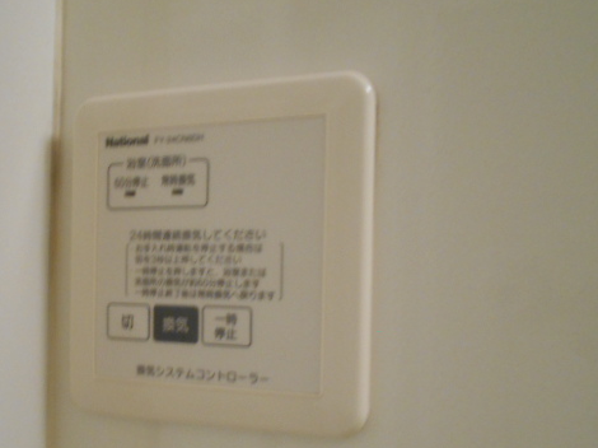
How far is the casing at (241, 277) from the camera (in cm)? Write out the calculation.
Endpoints: (223, 84), (223, 426)
True size ≈ 12.4 cm
Size in pixels = 426 - 84 = 342 px
Focal length ≈ 610 px
Distance from the camera = focal length · true size / size in pixels = 610 · 12.4 / 342 = 22.1 cm
